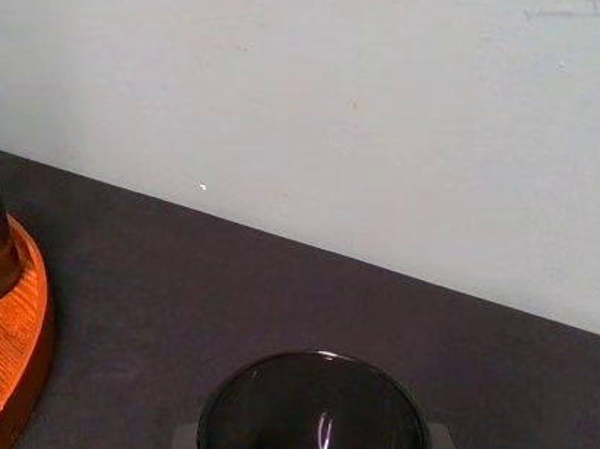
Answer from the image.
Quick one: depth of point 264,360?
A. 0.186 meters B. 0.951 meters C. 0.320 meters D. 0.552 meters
A
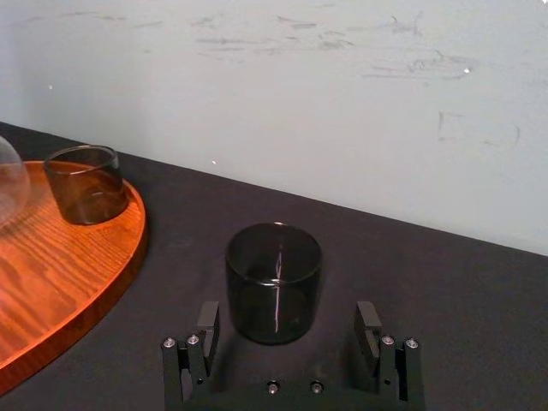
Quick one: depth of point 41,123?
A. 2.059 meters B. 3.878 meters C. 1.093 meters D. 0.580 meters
D
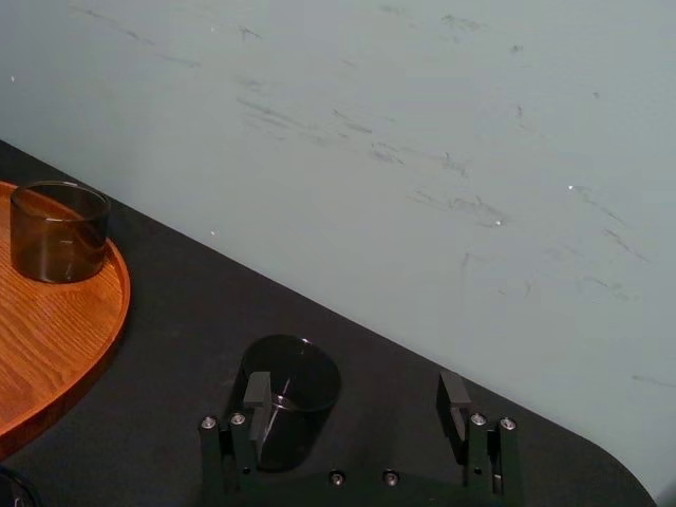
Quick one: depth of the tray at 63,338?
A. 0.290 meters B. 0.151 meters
A
